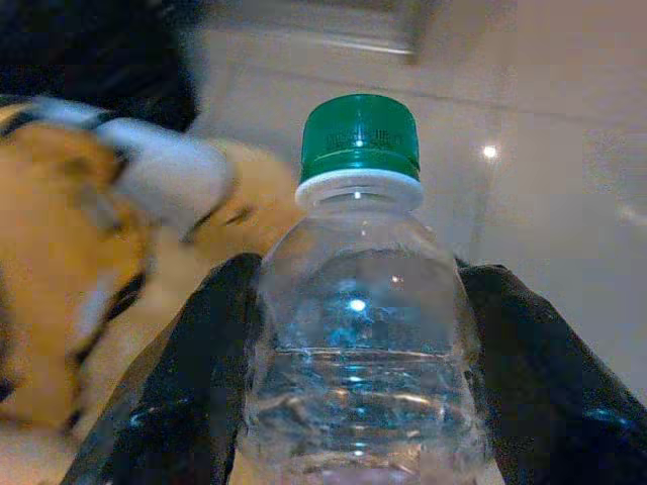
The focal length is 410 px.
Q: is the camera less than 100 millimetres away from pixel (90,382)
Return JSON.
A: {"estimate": false}
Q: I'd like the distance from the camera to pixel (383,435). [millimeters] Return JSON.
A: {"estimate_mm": 78}
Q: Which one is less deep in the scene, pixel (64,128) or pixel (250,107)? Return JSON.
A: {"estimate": "pixel (64,128)"}
